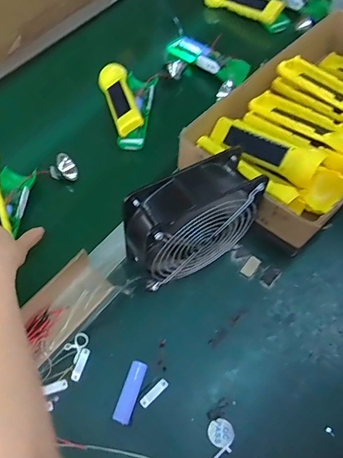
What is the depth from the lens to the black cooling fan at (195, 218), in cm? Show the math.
Edge pixels: (126, 250), (267, 183)
True span across the line of sight ≈ 18.5 cm
Span in the image = √((267 - 126)² + (250 - 183)²) = 156 px
Focal length ≈ 390 px
Depth = focal length · true span / span in the image = 390 · 18.5 / 156 = 46.2 cm
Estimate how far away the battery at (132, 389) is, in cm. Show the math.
Edge pixels: (140, 361), (119, 423)
True span across the line of sight ≈ 7.4 cm
Span in the image = √((140 - 119)² + (423 - 361)²) = 65 px
Depth = focal length · true span / span in the image = 390 · 7.4 / 65 = 44.4 cm
